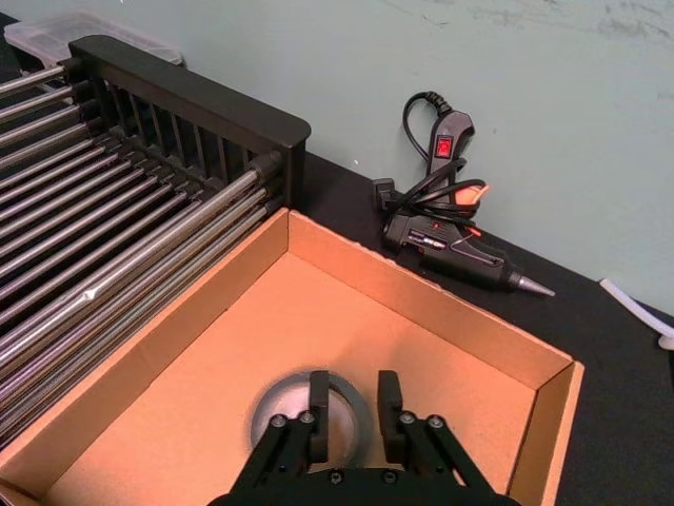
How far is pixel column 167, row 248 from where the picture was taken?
Close to 209 millimeters.

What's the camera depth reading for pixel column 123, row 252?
Around 286 millimeters.

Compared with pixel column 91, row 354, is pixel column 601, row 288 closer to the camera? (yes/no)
No.

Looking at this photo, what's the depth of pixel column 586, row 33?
It's about 224 millimeters away.

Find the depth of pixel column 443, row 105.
I'd say 285 millimeters.

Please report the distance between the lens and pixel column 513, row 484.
I'd say 207 millimeters.

